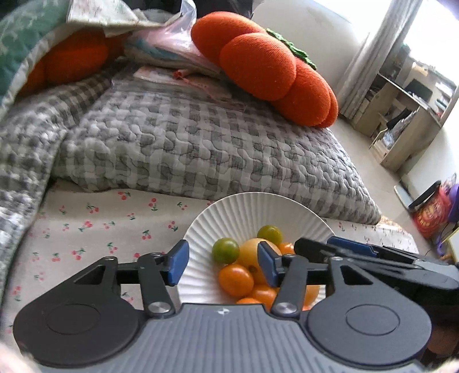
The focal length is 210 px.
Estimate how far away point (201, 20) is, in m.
0.291
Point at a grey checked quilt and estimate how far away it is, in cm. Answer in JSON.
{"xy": [104, 137], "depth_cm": 23.3}
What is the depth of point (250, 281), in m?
0.194
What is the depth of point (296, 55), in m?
0.342
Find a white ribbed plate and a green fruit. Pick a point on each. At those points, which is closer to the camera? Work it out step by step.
White ribbed plate: at (236, 217), depth ≈ 25.0 cm
Green fruit: at (225, 250), depth ≈ 20.5 cm
Compare the depths: 20.5 < 25.0
Answer: green fruit
